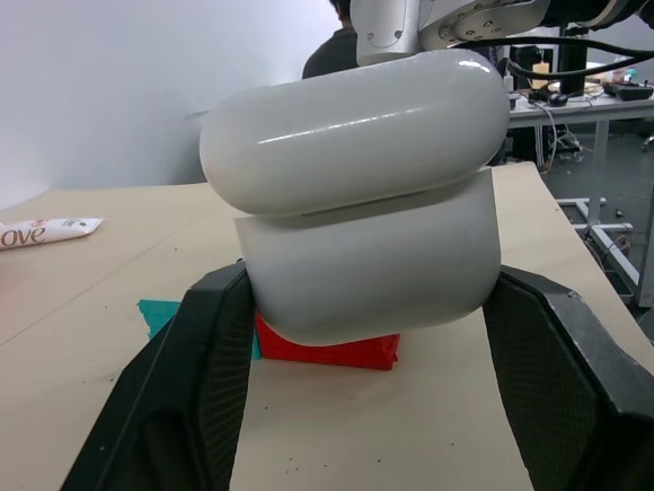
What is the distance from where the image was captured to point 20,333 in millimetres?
326

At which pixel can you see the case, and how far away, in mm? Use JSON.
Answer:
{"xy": [362, 190], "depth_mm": 79}

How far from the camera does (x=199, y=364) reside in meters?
0.06

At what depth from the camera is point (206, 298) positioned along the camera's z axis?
78 millimetres

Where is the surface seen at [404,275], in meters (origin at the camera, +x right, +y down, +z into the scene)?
(0.014, 0.006, 0.082)

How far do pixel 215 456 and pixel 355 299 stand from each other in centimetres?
3.6

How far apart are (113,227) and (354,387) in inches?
17.70

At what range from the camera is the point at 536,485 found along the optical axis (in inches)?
2.82

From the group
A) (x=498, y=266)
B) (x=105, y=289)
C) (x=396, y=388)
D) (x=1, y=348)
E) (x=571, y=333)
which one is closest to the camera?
(x=571, y=333)

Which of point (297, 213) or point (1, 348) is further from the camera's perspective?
point (1, 348)

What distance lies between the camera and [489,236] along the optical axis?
8.3 centimetres

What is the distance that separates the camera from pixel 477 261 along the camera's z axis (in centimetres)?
8.2

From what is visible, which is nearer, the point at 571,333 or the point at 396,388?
the point at 571,333

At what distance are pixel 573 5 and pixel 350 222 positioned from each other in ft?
0.90

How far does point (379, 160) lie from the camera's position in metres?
0.08

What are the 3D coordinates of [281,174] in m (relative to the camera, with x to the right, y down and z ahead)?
(-0.008, -0.012, 0.077)

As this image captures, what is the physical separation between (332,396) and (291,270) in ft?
0.48

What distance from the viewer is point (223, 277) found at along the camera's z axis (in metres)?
0.09
